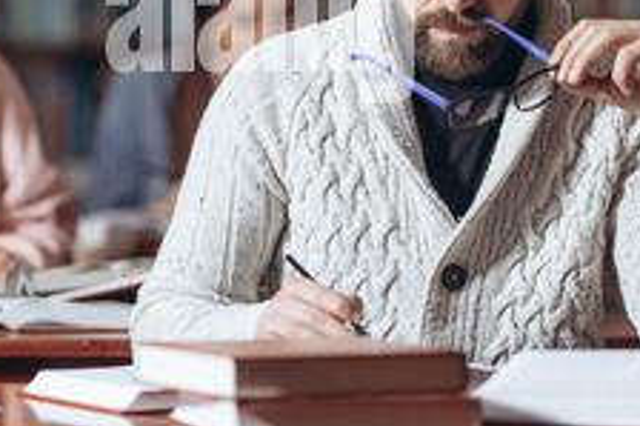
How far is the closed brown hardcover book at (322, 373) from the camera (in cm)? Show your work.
Edge pixels: (135, 369), (470, 369)
True span ≈ 23.6 cm
Span in pixels = 470 − 135 = 335 px
Focal length ≈ 2440 px
Distance = focal length × true span / span in pixels = 2440 × 23.6 / 335 = 171.9 cm
